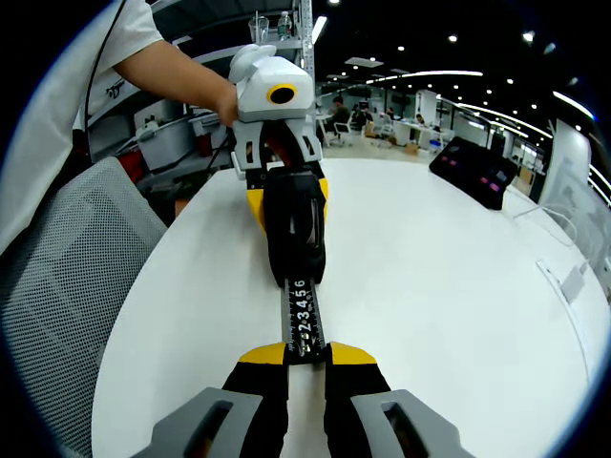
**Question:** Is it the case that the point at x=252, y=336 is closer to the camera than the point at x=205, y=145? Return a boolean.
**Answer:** true

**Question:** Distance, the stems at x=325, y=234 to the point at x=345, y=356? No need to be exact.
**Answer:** no stems in view

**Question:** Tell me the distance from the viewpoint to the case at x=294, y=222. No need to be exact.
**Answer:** ~151mm

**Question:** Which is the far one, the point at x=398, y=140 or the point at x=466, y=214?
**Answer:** the point at x=398, y=140

